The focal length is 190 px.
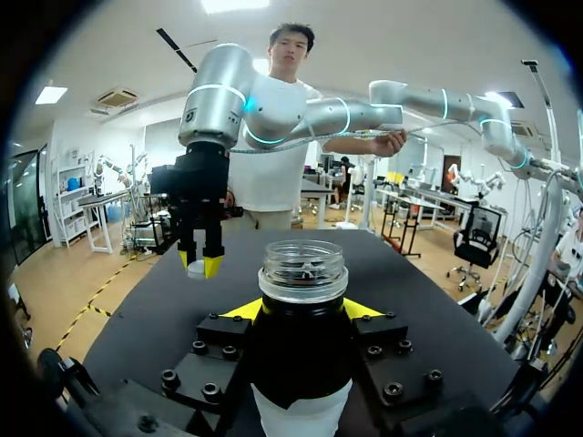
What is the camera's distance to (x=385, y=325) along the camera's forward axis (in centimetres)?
6.6

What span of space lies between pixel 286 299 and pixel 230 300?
0.29 m

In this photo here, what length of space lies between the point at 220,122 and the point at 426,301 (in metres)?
0.47

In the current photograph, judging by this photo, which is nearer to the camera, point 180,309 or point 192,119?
point 192,119

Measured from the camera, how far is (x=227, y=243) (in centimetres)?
55.1

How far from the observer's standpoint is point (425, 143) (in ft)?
14.28

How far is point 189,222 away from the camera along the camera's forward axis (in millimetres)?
229

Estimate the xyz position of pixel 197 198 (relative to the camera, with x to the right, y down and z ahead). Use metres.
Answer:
(-0.130, -0.034, 0.223)

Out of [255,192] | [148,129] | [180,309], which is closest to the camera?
[180,309]

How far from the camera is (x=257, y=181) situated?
724 millimetres

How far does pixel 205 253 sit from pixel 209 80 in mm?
249

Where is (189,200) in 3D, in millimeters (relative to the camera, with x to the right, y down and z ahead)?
(-140, -31, 222)

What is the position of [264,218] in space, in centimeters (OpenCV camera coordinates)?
(-14.2, -2.8, 80.9)

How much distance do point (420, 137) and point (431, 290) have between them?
18.864 feet

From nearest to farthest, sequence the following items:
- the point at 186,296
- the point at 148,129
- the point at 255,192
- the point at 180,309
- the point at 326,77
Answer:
1. the point at 180,309
2. the point at 186,296
3. the point at 255,192
4. the point at 326,77
5. the point at 148,129

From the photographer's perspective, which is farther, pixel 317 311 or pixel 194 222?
pixel 194 222

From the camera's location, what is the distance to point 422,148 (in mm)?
4411

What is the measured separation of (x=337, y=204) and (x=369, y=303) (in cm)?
404.8

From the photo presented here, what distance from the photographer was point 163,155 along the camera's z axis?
12.396 ft

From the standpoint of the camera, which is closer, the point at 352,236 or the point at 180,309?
the point at 180,309

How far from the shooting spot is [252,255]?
49.1 centimetres

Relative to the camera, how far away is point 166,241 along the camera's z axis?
80.73 inches

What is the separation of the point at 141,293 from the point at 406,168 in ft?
18.30
